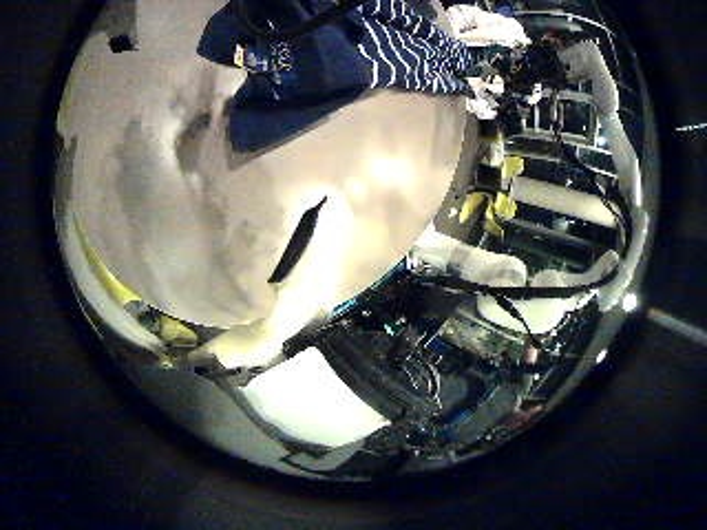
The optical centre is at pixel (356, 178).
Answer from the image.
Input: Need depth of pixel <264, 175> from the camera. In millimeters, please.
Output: 164 mm
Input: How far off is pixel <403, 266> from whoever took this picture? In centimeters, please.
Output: 45.8 cm
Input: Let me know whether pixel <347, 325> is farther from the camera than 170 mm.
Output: Yes
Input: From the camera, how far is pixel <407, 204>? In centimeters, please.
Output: 31.3 cm
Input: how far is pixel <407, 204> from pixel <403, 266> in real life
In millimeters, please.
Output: 262 mm
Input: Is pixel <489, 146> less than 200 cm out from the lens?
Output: No
